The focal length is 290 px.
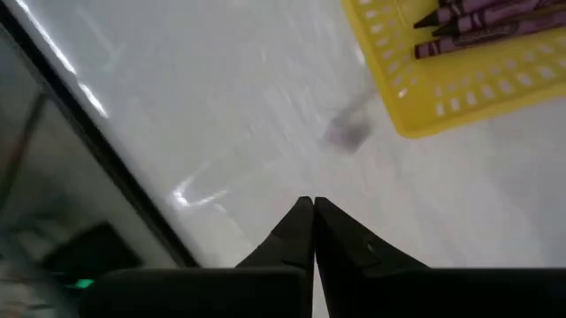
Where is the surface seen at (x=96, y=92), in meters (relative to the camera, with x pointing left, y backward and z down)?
(0.214, -0.322, -0.079)

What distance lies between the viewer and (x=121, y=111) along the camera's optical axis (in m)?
0.31

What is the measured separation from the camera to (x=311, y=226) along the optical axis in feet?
0.26

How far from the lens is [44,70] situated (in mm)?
352

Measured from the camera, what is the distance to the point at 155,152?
1.039 ft

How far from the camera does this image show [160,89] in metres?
0.27

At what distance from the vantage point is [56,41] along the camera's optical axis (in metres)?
0.32

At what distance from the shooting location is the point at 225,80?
233 mm

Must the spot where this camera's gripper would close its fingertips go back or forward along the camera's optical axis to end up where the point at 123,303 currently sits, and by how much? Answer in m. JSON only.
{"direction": "back", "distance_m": 0.073}

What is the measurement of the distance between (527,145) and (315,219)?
15.0 centimetres

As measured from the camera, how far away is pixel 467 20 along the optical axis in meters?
0.14

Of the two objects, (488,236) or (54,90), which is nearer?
(488,236)

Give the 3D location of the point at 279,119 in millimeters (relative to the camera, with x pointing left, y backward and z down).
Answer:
(4, -226, -33)

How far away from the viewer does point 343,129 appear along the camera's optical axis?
8.15 inches

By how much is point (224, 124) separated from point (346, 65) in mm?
119

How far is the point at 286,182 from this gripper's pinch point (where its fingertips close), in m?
0.14

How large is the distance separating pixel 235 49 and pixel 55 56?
26.1 cm

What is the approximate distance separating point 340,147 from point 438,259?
0.11 meters

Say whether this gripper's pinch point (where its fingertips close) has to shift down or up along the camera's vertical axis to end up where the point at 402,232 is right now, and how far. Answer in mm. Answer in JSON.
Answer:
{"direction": "down", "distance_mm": 36}

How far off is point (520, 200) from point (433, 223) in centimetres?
5.3

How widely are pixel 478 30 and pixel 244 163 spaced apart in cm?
19.2

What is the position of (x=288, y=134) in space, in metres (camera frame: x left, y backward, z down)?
(-0.003, -0.228, -0.021)

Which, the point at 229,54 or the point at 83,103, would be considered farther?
the point at 83,103

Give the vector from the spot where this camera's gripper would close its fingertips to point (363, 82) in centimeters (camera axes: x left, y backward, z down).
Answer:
(-4.1, -7.7, -7.1)

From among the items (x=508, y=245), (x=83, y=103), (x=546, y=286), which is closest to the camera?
(x=546, y=286)

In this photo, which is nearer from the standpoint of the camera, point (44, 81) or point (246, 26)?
point (246, 26)

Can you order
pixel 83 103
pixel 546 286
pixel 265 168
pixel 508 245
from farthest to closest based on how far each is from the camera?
pixel 83 103 > pixel 265 168 > pixel 508 245 > pixel 546 286
